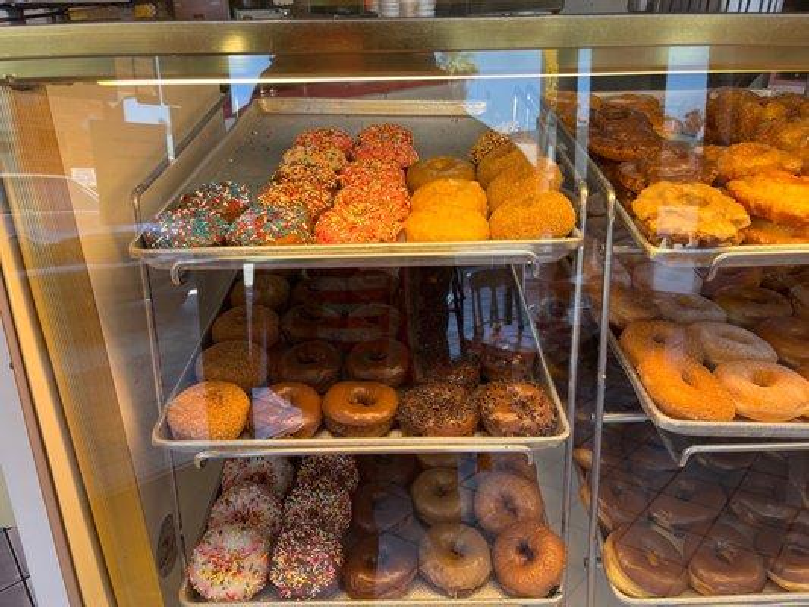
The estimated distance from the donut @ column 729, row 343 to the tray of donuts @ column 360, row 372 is three hundred ninety-eight millimetres.
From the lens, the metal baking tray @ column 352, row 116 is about one thousand four hundred thirty-three millimetres away.
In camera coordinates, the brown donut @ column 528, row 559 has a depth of one thousand one hundred ninety-eight millimetres.
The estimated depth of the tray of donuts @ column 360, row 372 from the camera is one thousand two hundred fifty-two millimetres.
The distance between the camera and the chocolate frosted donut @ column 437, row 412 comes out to one thousand one hundred seventy-eight millimetres.
